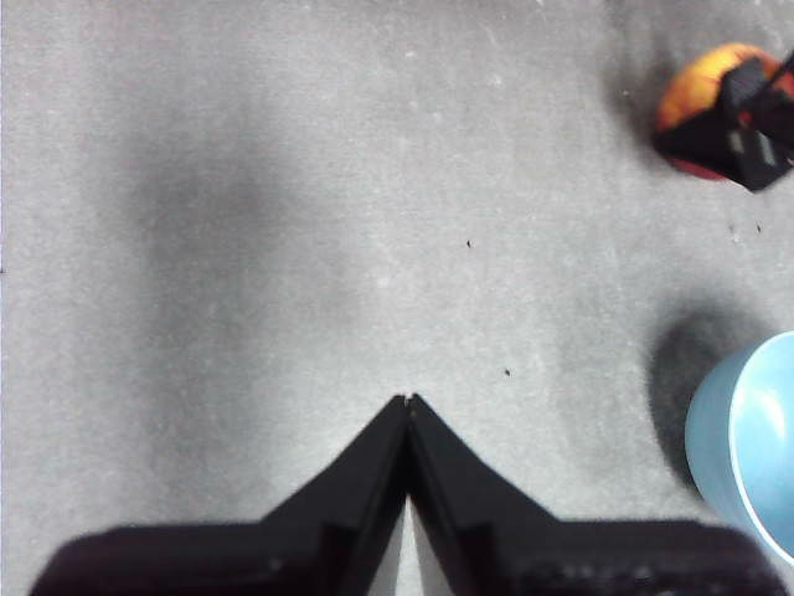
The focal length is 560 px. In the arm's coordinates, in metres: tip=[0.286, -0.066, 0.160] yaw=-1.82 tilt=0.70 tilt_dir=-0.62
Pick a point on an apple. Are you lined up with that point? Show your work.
Apple: pixel (705, 94)
Where the gripper would land if it went straight down: (314, 450)
Gap right in the image: about 0.204 m
Gap up in the image: about 0.192 m
Image right, in the arm's axes = (cos(yaw), sin(yaw)) = (cos(-1.82), sin(-1.82)) = (-0.247, -0.969)
Image up, in the arm's axes = (-sin(yaw), cos(yaw)) = (0.969, -0.247)
Move = gap right * image right + gap up * image up = 0.204 * (-0.247, -0.969) + 0.192 * (0.969, -0.247) = (0.136, -0.245) m
Goal = tip + move = (0.286, -0.066) + (0.136, -0.245) = (0.422, -0.311) m
Distance to move = sqrt(0.136^2 + (-0.245)^2) = 0.280 m
Lined up (within 0.02 m)? 0.280 >= 0.02, so no
